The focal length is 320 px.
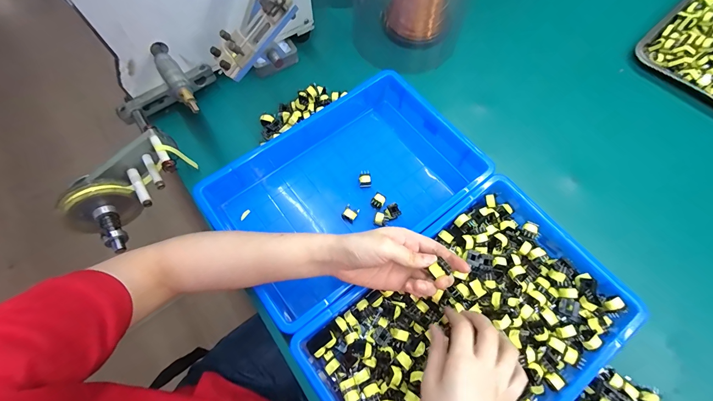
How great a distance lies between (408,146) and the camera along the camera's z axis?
0.539m

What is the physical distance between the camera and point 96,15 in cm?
40.8

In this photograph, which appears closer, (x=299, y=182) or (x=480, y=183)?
(x=480, y=183)

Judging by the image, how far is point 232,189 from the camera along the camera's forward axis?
1.610 feet

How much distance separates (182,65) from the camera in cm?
51.8

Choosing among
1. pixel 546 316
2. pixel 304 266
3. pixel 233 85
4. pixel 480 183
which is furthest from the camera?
pixel 233 85

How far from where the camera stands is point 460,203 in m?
0.438

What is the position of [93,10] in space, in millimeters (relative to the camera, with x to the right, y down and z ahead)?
(-334, -241, 402)

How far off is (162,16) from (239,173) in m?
0.245

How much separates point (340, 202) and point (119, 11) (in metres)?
0.393

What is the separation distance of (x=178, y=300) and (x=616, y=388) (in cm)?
121.5

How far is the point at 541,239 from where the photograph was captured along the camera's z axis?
0.455 metres

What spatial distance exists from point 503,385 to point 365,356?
6.01 inches

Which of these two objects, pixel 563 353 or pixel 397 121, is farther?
pixel 397 121

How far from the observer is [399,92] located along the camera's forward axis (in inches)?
20.81

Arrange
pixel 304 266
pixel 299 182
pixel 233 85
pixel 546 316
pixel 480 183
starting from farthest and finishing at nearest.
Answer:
1. pixel 233 85
2. pixel 299 182
3. pixel 480 183
4. pixel 546 316
5. pixel 304 266

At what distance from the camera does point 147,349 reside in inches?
41.63

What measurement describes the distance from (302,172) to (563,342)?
1.375ft

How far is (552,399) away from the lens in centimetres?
35.7

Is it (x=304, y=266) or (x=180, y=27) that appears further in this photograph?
(x=180, y=27)

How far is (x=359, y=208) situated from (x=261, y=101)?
308 millimetres

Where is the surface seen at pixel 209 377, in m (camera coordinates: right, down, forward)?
(-0.221, 0.267, 0.478)

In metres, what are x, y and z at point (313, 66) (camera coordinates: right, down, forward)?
(-0.085, -0.262, 0.622)
